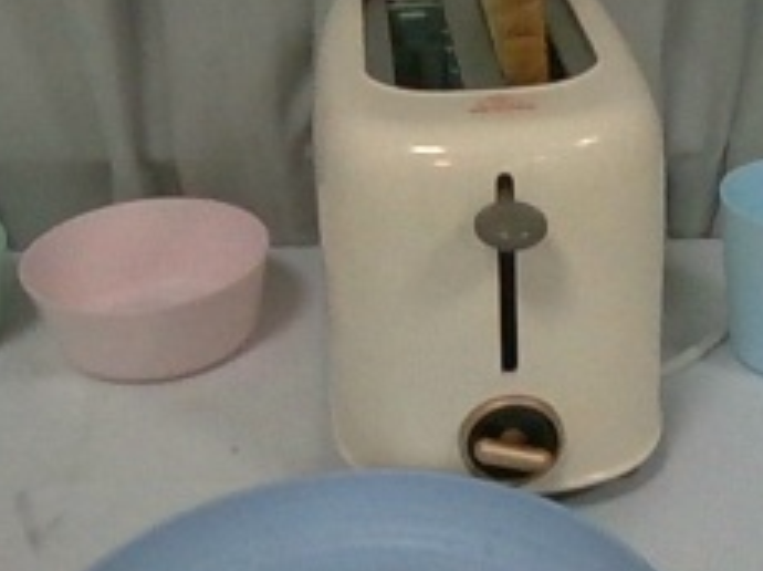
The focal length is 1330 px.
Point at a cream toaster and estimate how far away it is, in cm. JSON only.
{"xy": [495, 214], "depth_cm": 44.6}
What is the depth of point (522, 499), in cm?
49.0
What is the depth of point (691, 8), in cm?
65.0
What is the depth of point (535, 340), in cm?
48.3
